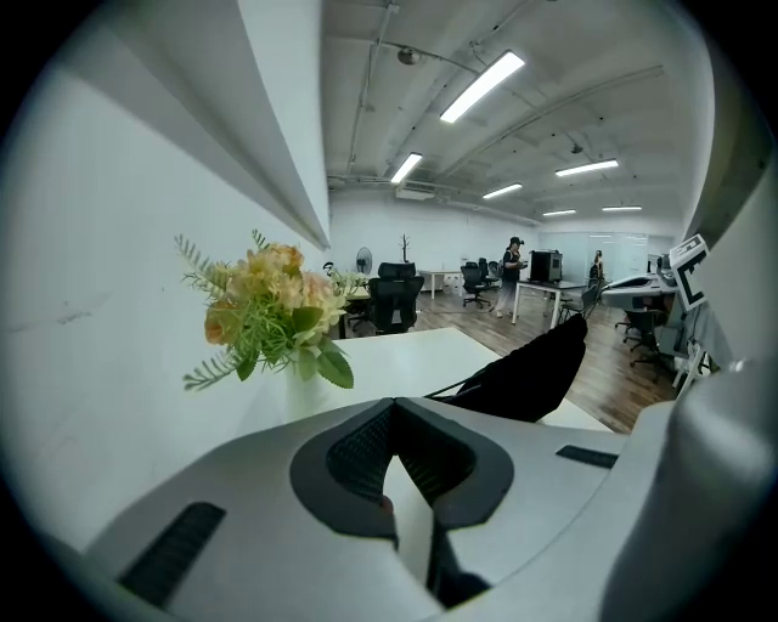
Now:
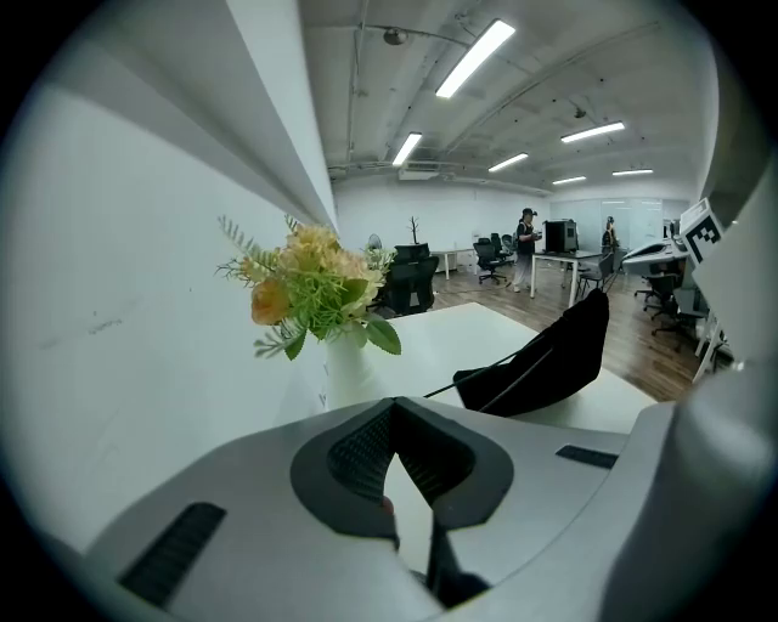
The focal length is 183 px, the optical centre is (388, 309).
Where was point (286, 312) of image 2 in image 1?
[236, 335]
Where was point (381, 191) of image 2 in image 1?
[376, 206]
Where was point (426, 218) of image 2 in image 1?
[417, 237]
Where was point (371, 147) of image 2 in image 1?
[372, 162]
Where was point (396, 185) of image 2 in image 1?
[392, 202]
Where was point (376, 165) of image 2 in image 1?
[375, 181]
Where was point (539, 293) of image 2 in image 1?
[520, 320]
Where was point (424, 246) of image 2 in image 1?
[411, 265]
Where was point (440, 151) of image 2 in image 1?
[438, 173]
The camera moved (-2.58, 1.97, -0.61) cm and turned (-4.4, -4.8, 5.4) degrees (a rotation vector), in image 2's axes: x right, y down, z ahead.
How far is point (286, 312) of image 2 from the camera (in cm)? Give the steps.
Match in image 1: (236, 335)
Lens distortion: too large to triangulate
Depth ≈ 13.4 cm
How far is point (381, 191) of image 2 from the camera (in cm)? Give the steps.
Match in image 1: (376, 206)
Lens distortion: too large to triangulate
Depth ≈ 396.1 cm
